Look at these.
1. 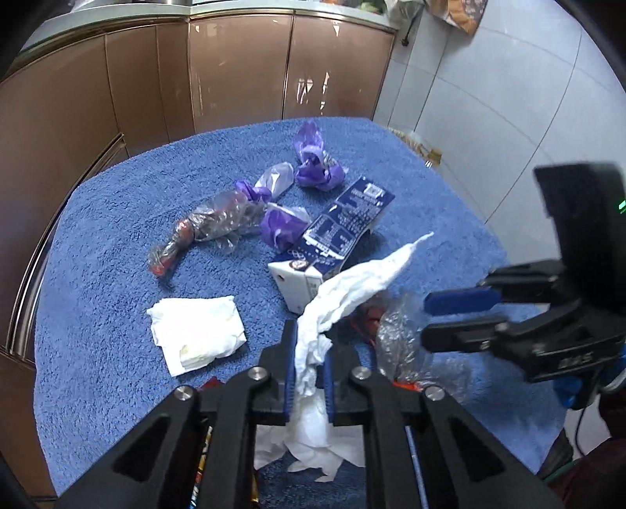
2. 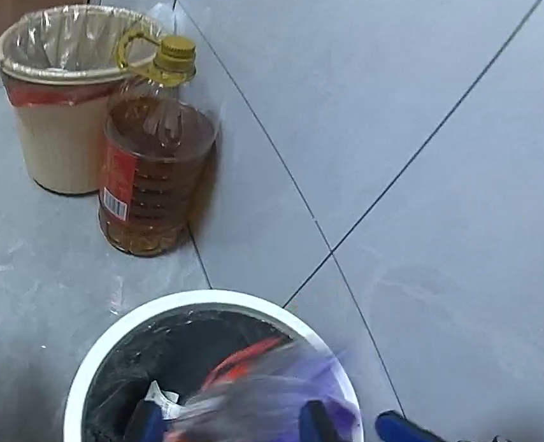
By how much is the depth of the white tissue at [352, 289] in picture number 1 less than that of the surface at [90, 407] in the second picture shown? 4.5 inches
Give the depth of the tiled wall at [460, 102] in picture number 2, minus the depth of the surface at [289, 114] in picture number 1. -30.3 inches
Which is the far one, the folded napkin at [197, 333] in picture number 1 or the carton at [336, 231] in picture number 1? the carton
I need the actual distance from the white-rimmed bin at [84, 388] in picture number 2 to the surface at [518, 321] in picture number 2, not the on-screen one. 11.8 inches
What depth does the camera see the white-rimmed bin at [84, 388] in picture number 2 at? 9.3 inches
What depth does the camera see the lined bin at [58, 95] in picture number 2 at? 18.1 inches
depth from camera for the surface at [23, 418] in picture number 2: 15.7 inches
